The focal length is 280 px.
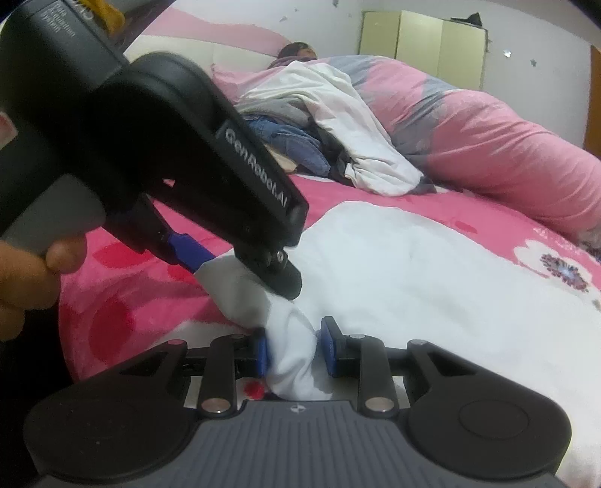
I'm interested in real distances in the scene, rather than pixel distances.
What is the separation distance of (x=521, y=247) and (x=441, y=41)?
2.013 meters

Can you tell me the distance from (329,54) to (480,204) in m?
1.646

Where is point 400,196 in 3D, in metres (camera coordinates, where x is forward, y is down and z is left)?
(0.520, -0.122, -0.202)

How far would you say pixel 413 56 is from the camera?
5.169ft

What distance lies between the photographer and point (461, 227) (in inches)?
16.67

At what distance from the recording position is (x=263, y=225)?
97 millimetres

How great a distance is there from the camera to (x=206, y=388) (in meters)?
0.064

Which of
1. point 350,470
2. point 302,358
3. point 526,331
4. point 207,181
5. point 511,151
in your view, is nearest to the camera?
point 350,470

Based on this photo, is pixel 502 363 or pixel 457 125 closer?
pixel 502 363

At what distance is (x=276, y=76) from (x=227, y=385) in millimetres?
693

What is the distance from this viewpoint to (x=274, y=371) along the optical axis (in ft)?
0.356

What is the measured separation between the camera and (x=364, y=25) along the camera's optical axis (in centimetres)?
166.9

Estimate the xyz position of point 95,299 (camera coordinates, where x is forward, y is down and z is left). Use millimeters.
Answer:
(161, 30, 144)

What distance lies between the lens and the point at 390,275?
0.696 feet

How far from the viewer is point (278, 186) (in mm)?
89

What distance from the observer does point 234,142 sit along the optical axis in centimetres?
7.3

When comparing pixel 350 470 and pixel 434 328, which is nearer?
pixel 350 470

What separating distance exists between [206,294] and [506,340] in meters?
0.220

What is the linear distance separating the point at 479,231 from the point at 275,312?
1.482ft

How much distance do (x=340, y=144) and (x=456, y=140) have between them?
315mm

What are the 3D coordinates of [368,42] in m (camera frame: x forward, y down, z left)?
(1.723, -1.732, -0.568)

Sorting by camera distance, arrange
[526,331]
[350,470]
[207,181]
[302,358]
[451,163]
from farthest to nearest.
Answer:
1. [451,163]
2. [526,331]
3. [302,358]
4. [207,181]
5. [350,470]

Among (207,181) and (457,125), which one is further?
(457,125)
